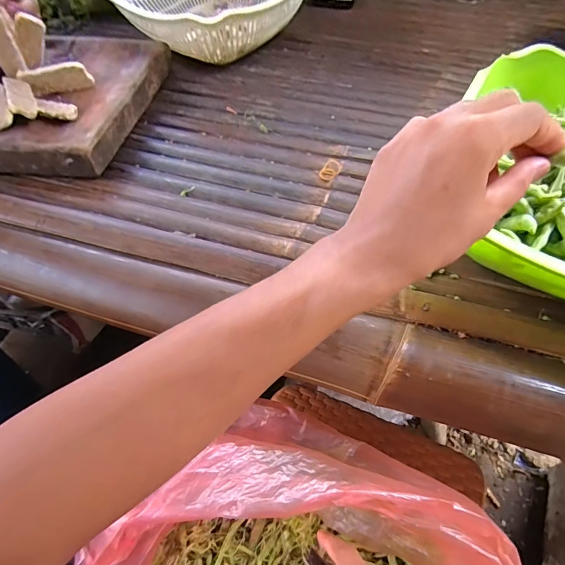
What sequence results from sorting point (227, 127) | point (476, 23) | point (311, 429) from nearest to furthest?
point (311, 429), point (227, 127), point (476, 23)

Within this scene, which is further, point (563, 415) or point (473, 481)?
point (473, 481)

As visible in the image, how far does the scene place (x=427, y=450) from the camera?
1.408 feet

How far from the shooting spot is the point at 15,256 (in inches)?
16.58

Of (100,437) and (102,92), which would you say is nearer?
(100,437)

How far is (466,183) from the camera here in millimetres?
199

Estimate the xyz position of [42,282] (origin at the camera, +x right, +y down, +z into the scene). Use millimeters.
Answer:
(-242, 6, 410)

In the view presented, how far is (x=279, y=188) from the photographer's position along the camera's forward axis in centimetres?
47.9

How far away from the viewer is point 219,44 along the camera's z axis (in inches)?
25.00

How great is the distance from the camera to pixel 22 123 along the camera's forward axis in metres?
0.52

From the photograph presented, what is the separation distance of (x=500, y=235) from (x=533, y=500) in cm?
82.2

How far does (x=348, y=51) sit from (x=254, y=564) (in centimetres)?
74.2

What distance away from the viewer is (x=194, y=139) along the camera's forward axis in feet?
1.83

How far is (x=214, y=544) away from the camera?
1.060 ft

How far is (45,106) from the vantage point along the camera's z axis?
536mm

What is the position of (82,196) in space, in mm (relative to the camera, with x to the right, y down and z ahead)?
(-225, -89, 472)

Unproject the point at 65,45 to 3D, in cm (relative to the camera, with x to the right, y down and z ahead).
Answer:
(-32.2, -34.1, 66.9)

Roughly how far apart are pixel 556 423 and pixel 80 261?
458mm

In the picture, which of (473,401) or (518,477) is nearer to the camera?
(473,401)

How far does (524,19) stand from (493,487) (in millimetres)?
935

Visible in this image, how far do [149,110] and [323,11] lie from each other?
412 mm

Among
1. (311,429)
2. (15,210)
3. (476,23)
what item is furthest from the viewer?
(476,23)

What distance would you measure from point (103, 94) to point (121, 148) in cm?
8.7
